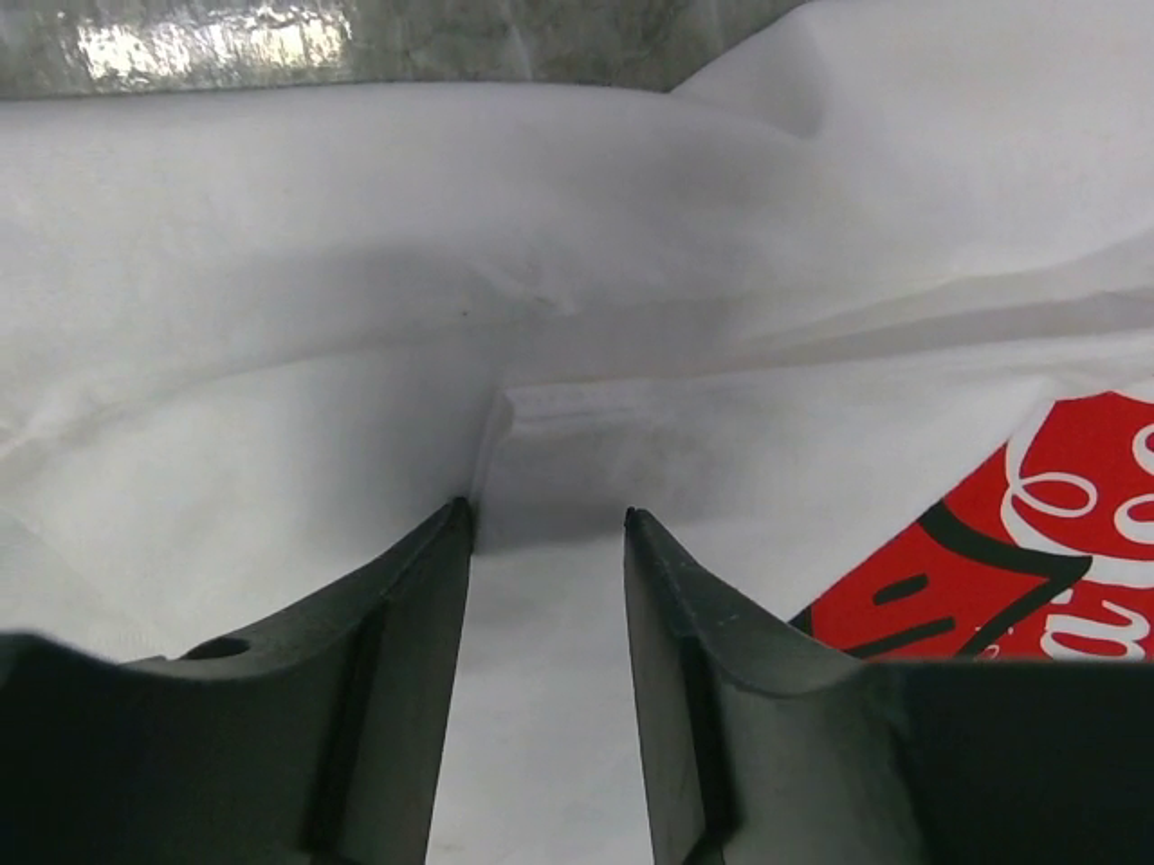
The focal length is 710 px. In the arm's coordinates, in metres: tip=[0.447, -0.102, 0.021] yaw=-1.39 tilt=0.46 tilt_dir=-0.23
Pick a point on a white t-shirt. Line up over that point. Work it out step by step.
White t-shirt: pixel (271, 271)
Going straight down, the gripper lands at: (546, 520)
Error right in the image ≈ -0.044 m
Error up in the image ≈ 0.056 m
Image right, in the arm's axes = (cos(yaw), sin(yaw)) = (cos(-1.39), sin(-1.39)) = (0.180, -0.984)
Image up, in the arm's axes = (-sin(yaw), cos(yaw)) = (0.984, 0.180)
Move = error right * image right + error up * image up = -0.044 * (0.180, -0.984) + 0.056 * (0.984, 0.180) = (0.047, 0.053) m
Goal = tip + move = (0.447, -0.102) + (0.047, 0.053) = (0.494, -0.049) m
Length of the move = sqrt(0.047^2 + 0.053^2) = 0.071 m
Lined up to begin with (within 0.02 m)? 0.071 >= 0.02, so no
